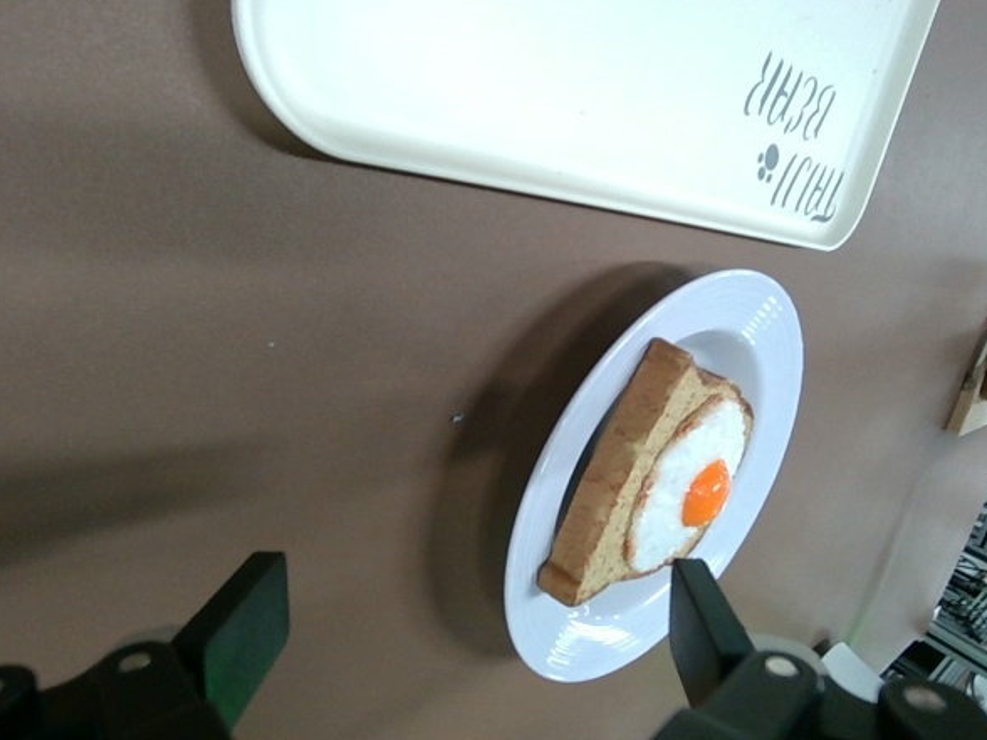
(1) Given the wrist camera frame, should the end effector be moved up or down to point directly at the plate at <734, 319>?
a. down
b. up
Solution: b. up
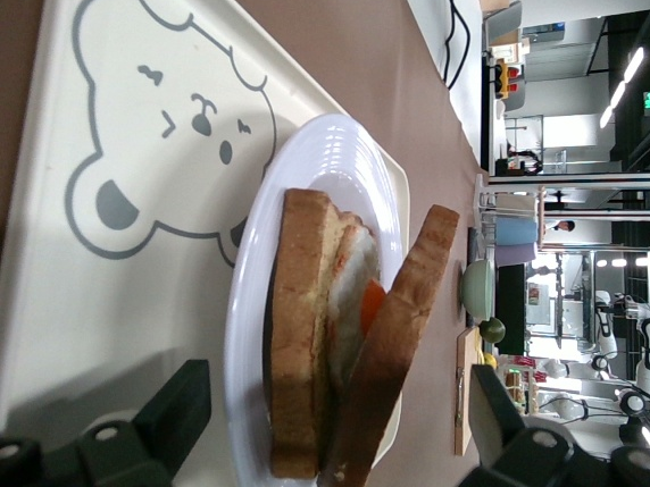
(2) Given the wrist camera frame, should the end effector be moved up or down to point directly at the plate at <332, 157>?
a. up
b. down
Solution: a. up
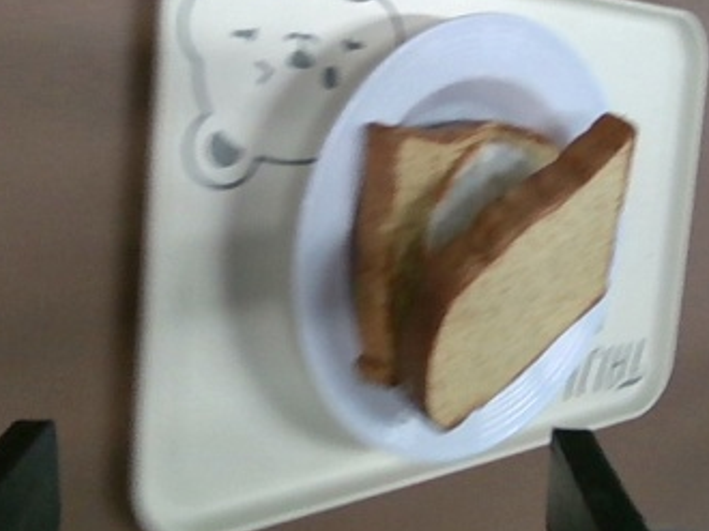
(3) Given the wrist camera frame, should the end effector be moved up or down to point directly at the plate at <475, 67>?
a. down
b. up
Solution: b. up
